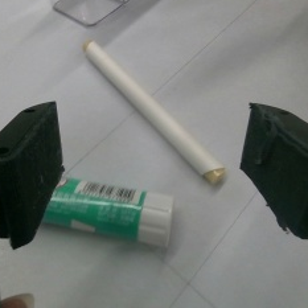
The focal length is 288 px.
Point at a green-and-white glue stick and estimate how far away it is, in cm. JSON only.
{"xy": [114, 209], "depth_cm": 13.7}
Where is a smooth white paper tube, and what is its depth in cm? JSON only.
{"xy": [151, 113], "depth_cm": 18.3}
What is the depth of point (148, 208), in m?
0.135
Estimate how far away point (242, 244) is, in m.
0.145
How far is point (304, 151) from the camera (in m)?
0.078
